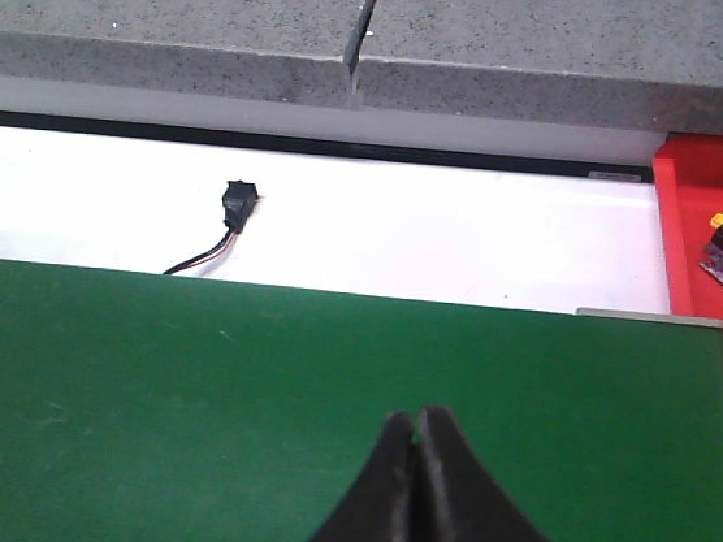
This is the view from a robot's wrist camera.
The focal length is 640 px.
**The red tray near (679, 250) won't move. To reach it, does the green belt near (260, 407) go up or down in the image?**
Up.

**Would the gripper be described as being to the right of the red tray near (679, 250)? Reply YES or NO.**
NO.

**is the green belt near (260, 407) left of my fingertips? Reply YES or NO.**
YES.

**Does pushing the gripper 0.3 meters ahead make its fingertips overshoot the green belt near (260, 407)? Reply YES or NO.**
YES.

